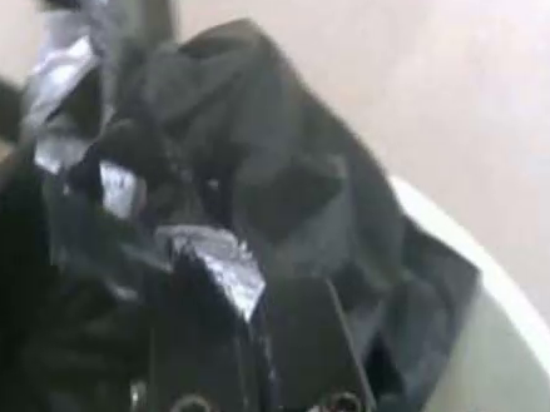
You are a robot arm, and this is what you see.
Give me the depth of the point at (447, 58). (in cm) 46.3 centimetres
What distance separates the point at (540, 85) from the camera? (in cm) 45.9 centimetres
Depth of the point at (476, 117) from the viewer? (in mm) 482 millimetres
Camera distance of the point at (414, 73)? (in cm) 47.5 centimetres
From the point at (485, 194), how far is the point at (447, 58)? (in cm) 9.8 centimetres
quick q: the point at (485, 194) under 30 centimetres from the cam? nope
